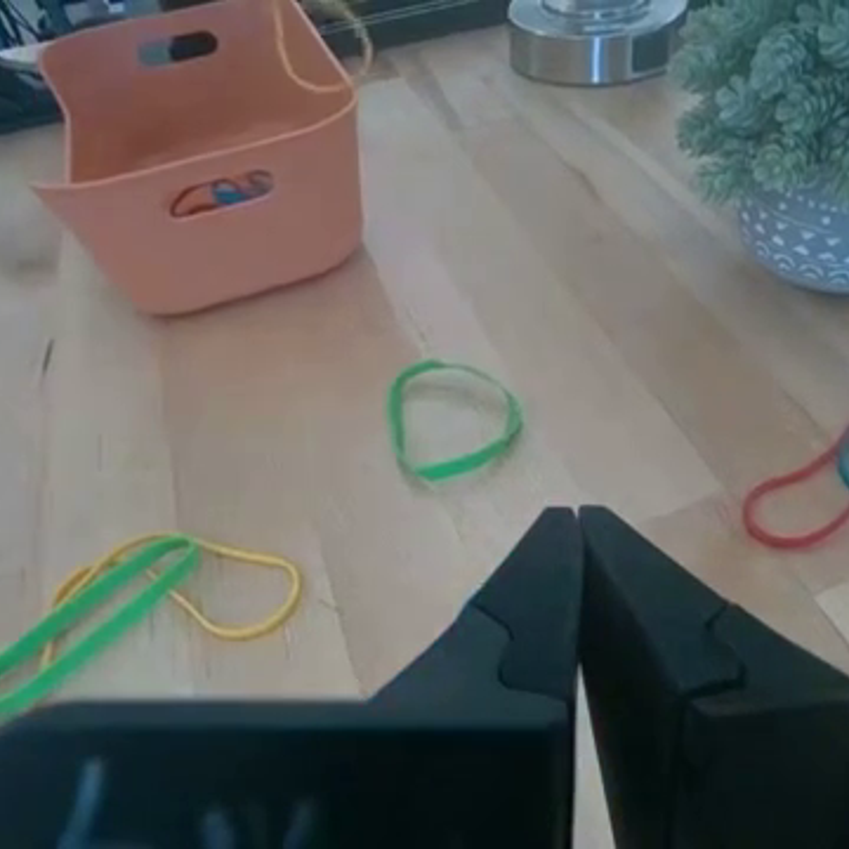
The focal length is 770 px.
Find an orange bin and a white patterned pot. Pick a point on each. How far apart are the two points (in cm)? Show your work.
Orange bin: pixel (208, 196), depth ≈ 33.0 cm
White patterned pot: pixel (836, 248), depth ≈ 31.2 cm
Difference in the image plane ≈ 26.4 cm
Depth difference = 33.0 - 31.2 = 1.8 cm
Straight-line distance = √(difference in the image plane² + depth difference²) = √(26.4² + 1.8²) = 26.5 cm
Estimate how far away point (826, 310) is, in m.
0.342
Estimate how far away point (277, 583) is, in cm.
26.0
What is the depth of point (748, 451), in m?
0.287
